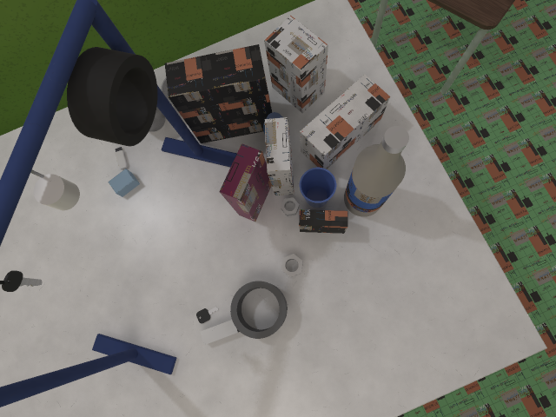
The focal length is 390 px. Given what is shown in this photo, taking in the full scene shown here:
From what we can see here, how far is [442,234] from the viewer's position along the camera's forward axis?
0.743 metres

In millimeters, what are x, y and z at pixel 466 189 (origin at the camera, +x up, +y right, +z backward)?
(79, 798, -1649)

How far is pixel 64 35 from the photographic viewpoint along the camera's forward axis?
1.258ft

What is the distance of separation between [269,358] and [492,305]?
41.6 cm

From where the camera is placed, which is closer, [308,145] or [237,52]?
[237,52]

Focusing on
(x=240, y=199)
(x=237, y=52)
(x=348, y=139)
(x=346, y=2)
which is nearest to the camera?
(x=240, y=199)

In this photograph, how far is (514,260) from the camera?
157.2 centimetres

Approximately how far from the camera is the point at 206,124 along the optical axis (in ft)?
2.443

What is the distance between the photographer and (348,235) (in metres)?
0.756

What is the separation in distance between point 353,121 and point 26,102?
0.864 metres

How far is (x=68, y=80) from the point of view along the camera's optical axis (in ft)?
1.273

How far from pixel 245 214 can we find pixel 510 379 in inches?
53.56

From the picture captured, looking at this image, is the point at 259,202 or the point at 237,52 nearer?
the point at 237,52

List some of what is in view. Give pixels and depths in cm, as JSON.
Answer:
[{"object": "key", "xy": [18, 281], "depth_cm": 39.6}, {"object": "nut", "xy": [287, 260], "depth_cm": 73.5}]

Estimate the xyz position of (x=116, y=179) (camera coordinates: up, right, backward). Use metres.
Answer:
(0.059, -0.325, -0.788)

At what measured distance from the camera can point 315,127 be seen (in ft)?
2.312

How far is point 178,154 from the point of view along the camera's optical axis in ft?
2.663

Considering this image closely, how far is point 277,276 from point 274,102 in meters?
0.367
